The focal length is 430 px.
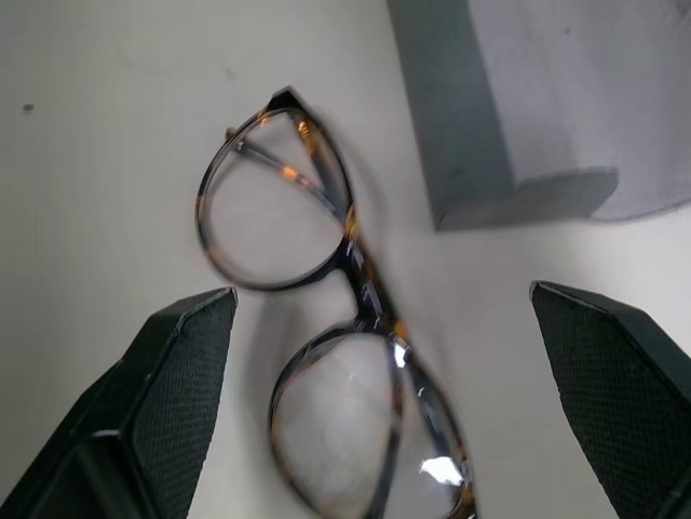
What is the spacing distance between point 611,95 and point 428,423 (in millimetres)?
141

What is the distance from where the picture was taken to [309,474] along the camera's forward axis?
0.357ft

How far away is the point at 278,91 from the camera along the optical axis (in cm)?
14.0

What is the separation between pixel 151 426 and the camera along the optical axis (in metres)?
0.061

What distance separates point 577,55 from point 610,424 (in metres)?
0.149

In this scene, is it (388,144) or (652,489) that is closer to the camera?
(652,489)

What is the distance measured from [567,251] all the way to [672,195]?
2.12 inches

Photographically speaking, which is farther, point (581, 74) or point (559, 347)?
point (581, 74)

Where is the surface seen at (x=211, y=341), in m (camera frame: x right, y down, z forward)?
(-0.026, 0.016, 0.084)

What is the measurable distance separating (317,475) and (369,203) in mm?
79

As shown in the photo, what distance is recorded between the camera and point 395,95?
14.8 centimetres

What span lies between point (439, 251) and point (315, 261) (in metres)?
0.039

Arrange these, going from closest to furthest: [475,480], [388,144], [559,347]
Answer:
[559,347] → [475,480] → [388,144]

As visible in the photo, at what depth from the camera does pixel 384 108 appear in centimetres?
14.6

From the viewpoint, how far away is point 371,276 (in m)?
0.127

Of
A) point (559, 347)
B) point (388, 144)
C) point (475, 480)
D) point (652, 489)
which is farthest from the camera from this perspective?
point (388, 144)

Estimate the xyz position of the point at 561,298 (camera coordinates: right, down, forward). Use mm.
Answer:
(45, 8, 87)

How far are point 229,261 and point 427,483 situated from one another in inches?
3.20

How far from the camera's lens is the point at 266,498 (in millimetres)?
105

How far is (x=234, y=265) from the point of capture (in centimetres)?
12.2

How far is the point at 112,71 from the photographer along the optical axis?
0.435 ft

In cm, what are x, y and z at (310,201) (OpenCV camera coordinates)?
(-0.9, -1.8, 13.1)

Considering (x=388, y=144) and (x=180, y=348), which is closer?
(x=180, y=348)
